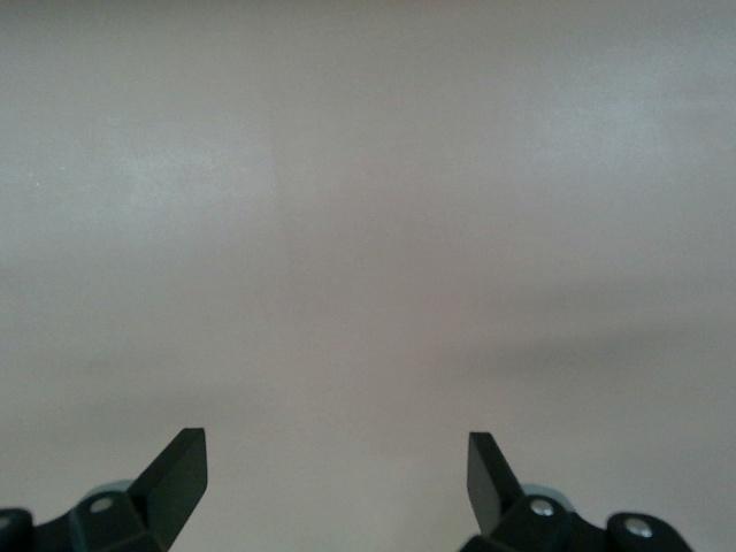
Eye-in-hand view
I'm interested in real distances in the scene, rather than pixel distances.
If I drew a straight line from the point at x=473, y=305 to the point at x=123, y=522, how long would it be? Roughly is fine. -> 0.49 metres
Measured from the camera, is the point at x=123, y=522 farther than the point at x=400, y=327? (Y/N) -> N
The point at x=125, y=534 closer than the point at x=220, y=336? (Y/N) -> Y
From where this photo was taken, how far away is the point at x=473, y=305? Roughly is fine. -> 0.56 metres
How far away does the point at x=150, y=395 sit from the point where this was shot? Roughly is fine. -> 0.58 metres
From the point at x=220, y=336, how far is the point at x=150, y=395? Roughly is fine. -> 0.13 metres
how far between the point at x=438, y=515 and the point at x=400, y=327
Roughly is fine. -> 0.27 metres
